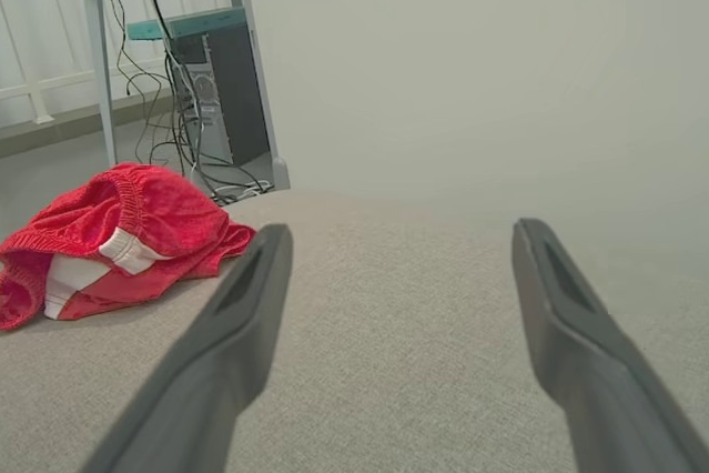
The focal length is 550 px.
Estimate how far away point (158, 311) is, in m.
0.40
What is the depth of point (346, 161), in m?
1.01
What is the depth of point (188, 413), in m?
0.07
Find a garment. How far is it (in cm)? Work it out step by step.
Pixel: (118, 234)
Edges: (82, 185), (128, 307)
Size in the image = √((128 - 82)² + (307 - 185)²) = 130 px
Physical size ≈ 9.5 cm
Depth = focal length · physical size / size in the image = 550 · 9.5 / 130 = 40.2 cm
